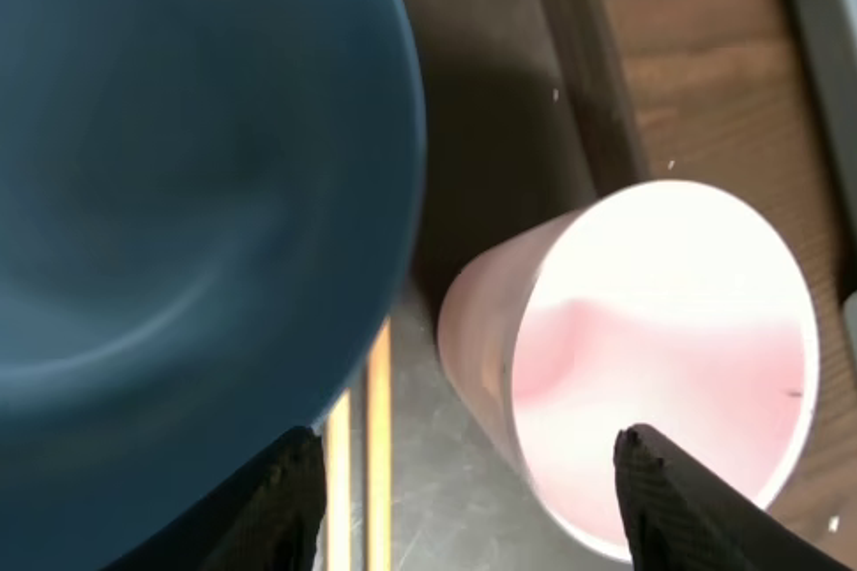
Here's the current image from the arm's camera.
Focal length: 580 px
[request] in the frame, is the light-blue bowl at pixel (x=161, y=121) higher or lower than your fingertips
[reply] Higher
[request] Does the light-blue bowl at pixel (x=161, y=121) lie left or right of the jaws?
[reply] Left
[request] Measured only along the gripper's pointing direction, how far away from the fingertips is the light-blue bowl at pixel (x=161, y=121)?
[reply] Approximately 3.6 in
